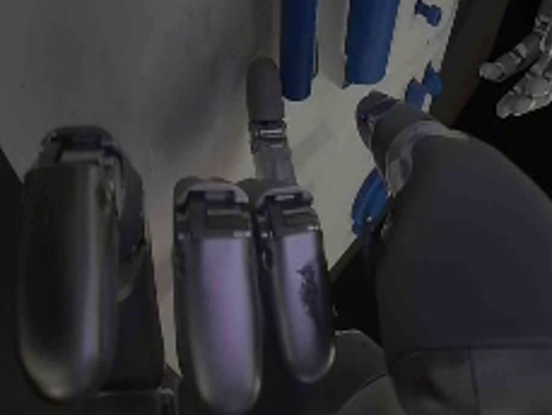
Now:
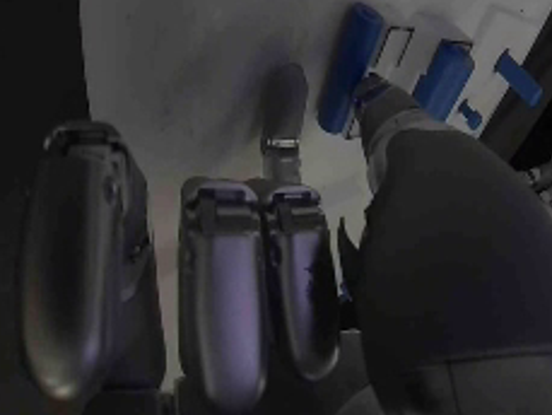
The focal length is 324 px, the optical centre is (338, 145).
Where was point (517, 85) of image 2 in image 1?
out of view
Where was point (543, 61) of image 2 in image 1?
out of view
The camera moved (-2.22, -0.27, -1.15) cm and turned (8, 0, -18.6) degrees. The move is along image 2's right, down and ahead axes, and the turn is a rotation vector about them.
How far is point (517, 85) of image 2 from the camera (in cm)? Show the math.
Same point in image 1: out of view, so can't triangulate
Depth ~ 24.7 cm
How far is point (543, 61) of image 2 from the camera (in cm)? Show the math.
Same point in image 1: out of view, so can't triangulate
Depth ~ 40.4 cm
